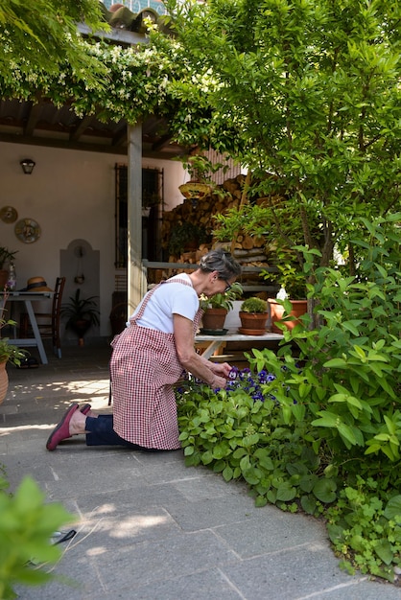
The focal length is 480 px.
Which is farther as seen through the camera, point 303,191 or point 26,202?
point 26,202

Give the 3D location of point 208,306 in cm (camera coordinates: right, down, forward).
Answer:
(7, 6, 431)

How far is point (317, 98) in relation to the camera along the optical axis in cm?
280

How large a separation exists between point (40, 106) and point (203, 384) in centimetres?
498

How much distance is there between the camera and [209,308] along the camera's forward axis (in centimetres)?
430

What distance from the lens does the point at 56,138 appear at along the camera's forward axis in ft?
26.9

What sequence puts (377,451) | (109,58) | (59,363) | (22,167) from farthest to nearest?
(22,167) > (59,363) > (109,58) > (377,451)

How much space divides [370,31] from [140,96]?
2452 mm

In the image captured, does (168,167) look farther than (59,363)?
Yes

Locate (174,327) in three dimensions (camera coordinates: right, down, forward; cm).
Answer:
(-15, 15, 264)

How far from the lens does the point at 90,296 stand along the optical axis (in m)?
8.55

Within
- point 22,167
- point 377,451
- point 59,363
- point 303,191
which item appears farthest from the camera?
point 22,167

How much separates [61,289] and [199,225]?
7.26 feet

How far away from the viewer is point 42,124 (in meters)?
7.80

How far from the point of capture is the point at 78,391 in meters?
4.65

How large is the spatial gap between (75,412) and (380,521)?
5.73 feet

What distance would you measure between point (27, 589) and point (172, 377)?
1363 millimetres

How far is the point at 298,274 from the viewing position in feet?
8.04

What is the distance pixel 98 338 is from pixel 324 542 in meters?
7.18

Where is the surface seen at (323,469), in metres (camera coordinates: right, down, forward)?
(0.59, 0.81, 2.28)

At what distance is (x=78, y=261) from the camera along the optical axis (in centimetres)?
851

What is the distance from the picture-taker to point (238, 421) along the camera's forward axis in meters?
2.55

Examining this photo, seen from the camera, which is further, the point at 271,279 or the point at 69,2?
the point at 271,279
